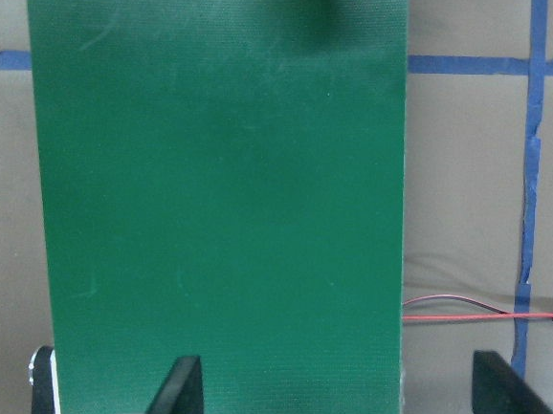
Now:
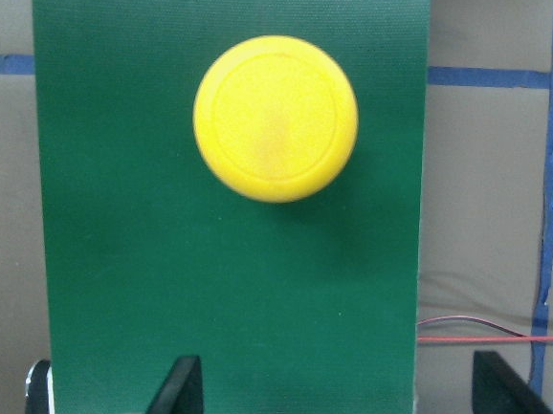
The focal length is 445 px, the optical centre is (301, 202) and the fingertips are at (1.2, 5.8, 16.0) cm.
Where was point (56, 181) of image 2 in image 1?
[54, 171]
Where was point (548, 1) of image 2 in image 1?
out of view
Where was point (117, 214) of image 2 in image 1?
[113, 204]
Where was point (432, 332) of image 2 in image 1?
[418, 311]
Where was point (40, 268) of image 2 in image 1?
[40, 258]
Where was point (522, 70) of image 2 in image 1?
[502, 57]
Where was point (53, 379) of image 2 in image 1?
[57, 369]
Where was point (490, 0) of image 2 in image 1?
out of view
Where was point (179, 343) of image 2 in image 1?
[178, 334]
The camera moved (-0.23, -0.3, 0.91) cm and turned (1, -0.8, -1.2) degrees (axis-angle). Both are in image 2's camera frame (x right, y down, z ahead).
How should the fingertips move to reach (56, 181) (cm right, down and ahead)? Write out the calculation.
Match in image 1: (54, 171)
Lens distortion: small
With the camera's turn undone = (54, 171) rotated by (-1, 0.8, 1.2) degrees = (63, 174)
Shift in x = 63 - 56 = 7 px, too small to triangulate
Depth ≈ 16.9 cm
Right of the camera = (x - centre x) * depth / focal length = (56 - 301) * 16.9 / 445 = -9.3 cm
Down from the camera = (y - centre y) * depth / focal length = (181 - 202) * 16.9 / 445 = -0.8 cm
From the fingertips = (right, down, depth) - fingertips = (-9.3, -0.8, 16.9) - (1.2, 5.8, 16.0) = (-10.5, -6.6, 0.9) cm
Would closing now pinch that exact spot? no
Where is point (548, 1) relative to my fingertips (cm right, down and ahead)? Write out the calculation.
Match in image 1: out of view, so can't triangulate
Depth ≈ 24.5 cm
Right of the camera ≈ 13.7 cm
Down from the camera ≈ -11.2 cm
From the fingertips = (right, down, depth) - fingertips = (13.7, -11.2, 24.5) - (1.2, 5.8, 16.0) = (12.5, -17.0, 8.5) cm
Would closing now pinch that exact spot? no
